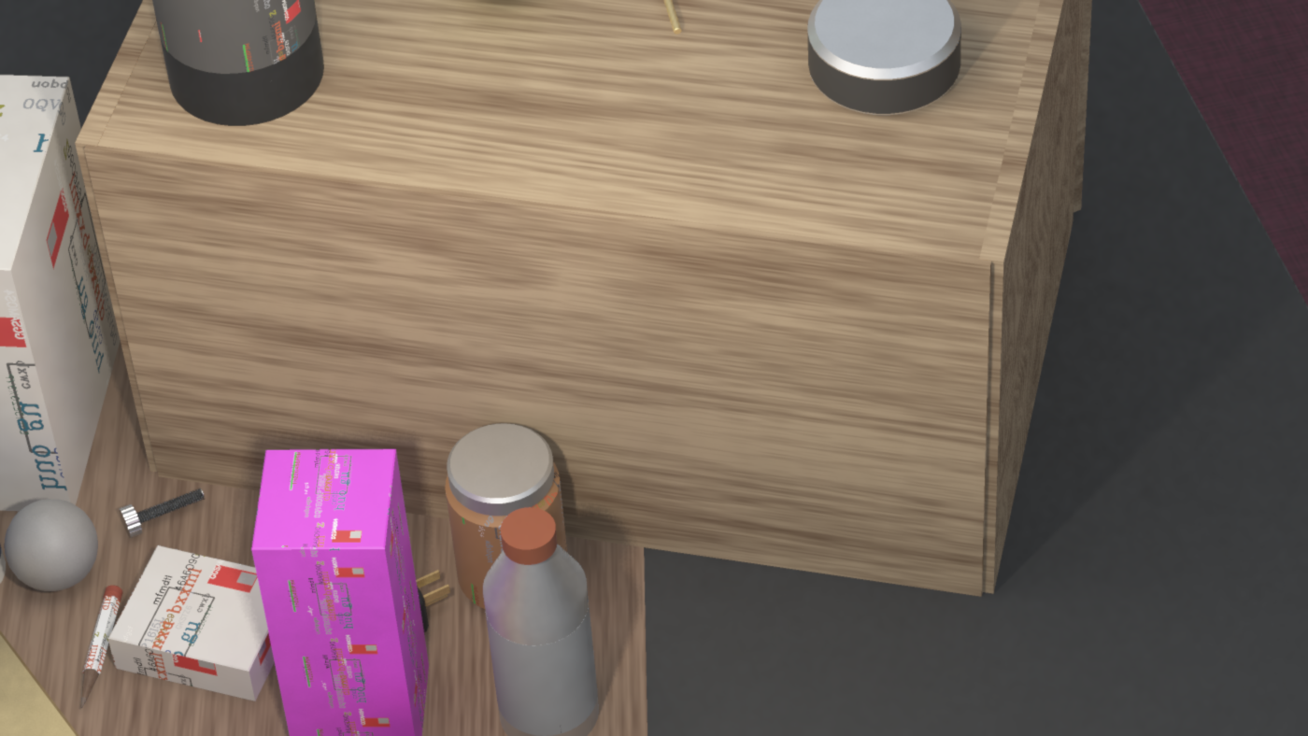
Along the camera's viewing axis, the pencil at (100, 639) is 2.14 m out.
Along the camera's viewing axis, the spot at (375, 217) is 2.02 m out.
The direct distance between the ball at (50, 544) and the box at (341, 593) works out to 0.25 m.
